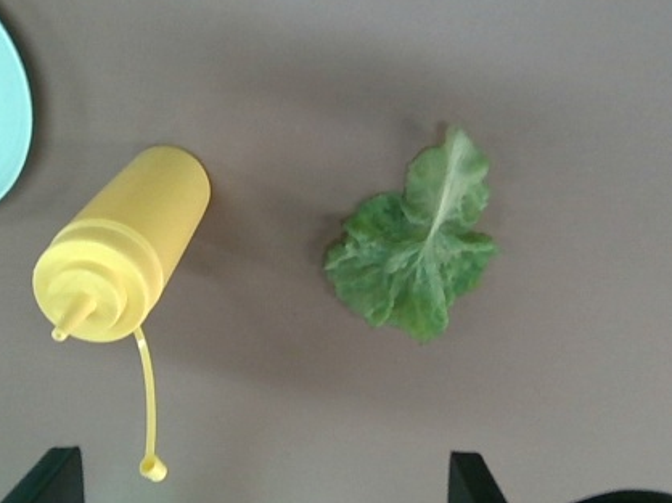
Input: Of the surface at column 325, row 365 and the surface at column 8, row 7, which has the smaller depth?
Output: the surface at column 8, row 7
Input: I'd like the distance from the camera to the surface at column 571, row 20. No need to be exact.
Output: 408 millimetres
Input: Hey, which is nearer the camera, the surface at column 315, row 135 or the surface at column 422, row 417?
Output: the surface at column 315, row 135
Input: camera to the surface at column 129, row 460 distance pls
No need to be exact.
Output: 587 millimetres
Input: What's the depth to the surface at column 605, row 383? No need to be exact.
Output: 535 millimetres
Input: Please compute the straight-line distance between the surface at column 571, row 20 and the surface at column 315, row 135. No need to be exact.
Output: 186 millimetres
